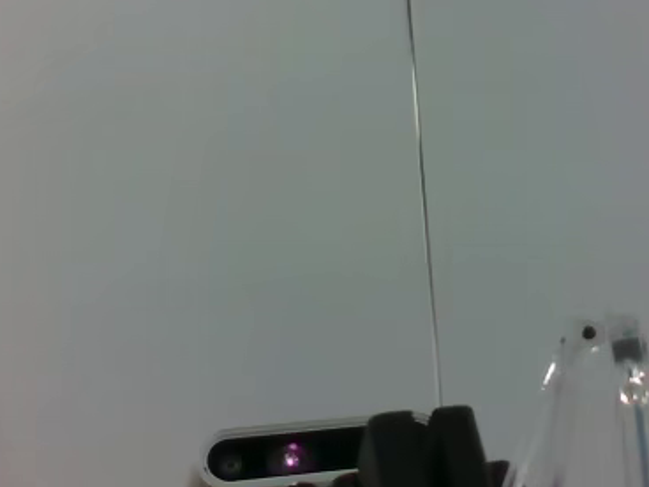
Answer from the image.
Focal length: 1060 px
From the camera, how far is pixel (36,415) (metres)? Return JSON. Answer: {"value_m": 0.763}
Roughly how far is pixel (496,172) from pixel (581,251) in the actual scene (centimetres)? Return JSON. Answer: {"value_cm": 8.7}
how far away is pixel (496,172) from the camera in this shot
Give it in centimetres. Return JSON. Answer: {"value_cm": 80.8}
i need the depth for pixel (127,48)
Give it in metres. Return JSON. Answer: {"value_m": 0.845}
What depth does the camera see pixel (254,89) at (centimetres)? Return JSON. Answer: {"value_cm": 83.2}
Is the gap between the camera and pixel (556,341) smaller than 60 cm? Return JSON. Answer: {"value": false}
